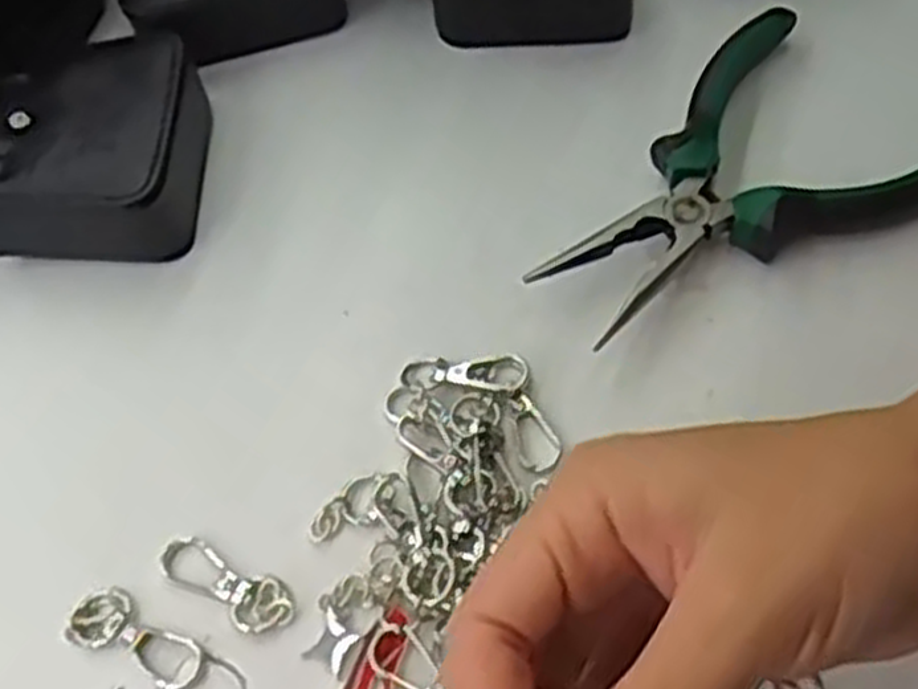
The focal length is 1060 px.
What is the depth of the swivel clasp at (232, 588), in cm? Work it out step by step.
Edges: (160, 553), (291, 620)
True span ~ 4.1 cm
Span in the image = sqrt((291 - 160)**2 + (620 - 553)**2) = 147 px
Distance from the camera = focal length * true span / span in the image = 1060 * 4.1 / 147 = 29.6 cm
